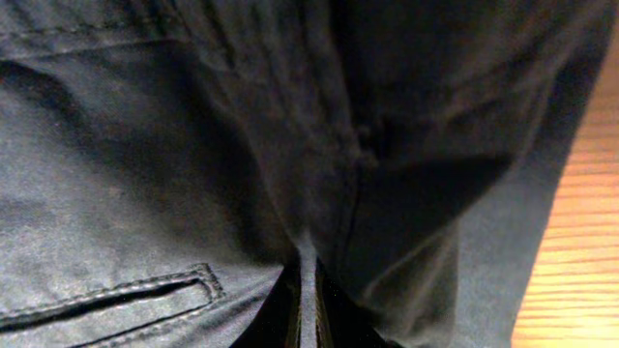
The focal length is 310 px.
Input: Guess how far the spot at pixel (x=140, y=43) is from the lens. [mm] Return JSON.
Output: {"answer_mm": 68}
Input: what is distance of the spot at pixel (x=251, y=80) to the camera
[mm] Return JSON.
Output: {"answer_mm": 73}
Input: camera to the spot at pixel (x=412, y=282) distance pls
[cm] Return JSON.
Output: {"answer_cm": 10.3}
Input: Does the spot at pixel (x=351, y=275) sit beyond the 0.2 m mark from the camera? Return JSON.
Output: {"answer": false}
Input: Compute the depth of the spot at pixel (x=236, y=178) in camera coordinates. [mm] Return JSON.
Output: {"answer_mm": 86}
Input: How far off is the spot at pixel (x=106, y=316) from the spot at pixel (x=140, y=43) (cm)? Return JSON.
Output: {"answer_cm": 9.2}
